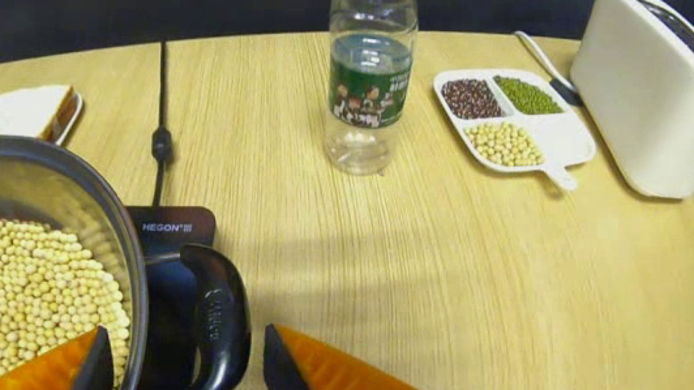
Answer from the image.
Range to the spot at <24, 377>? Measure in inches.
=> 3.3
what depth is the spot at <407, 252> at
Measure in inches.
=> 13.0
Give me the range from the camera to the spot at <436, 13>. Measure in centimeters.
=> 63.3
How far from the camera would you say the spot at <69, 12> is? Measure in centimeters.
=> 46.5
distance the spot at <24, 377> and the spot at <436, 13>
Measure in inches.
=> 28.4
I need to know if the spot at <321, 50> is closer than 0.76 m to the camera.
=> Yes
